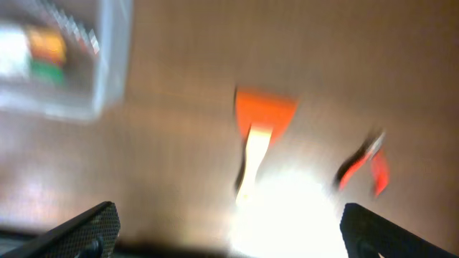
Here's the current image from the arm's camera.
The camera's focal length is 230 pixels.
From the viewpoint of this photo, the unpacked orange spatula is 37 cm away.
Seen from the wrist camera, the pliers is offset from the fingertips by 24 cm to the right.
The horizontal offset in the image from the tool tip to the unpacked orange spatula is 6 cm to the right.
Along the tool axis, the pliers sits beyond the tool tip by 27 cm.
